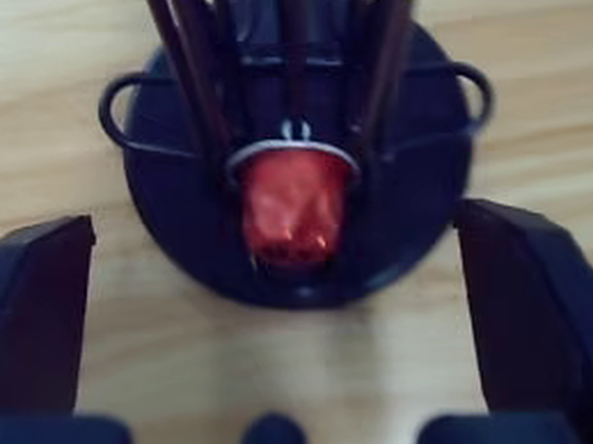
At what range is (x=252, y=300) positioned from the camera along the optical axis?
204mm

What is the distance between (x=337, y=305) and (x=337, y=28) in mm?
90

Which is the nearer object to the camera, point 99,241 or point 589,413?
point 589,413

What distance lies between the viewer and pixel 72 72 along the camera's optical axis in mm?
234

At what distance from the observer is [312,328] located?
0.207 m

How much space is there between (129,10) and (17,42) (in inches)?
1.60

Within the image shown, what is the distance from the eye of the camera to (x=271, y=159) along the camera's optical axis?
178 millimetres

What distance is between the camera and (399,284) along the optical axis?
211mm

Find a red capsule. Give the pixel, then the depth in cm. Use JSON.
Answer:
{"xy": [294, 207], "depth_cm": 17.6}

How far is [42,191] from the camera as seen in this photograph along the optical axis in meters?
0.221

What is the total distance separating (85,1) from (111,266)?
0.098 m

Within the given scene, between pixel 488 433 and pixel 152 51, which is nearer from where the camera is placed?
pixel 488 433

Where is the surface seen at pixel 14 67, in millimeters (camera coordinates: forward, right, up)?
(234, -97, 53)

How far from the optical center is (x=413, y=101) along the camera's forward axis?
219mm

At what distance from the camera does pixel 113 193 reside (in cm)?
22.1

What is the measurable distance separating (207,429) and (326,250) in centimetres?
6.6

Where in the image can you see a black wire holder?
(184, 202)

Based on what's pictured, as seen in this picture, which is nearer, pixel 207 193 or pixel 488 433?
pixel 488 433

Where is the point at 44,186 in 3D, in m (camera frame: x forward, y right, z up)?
(0.221, -0.083, 0.012)
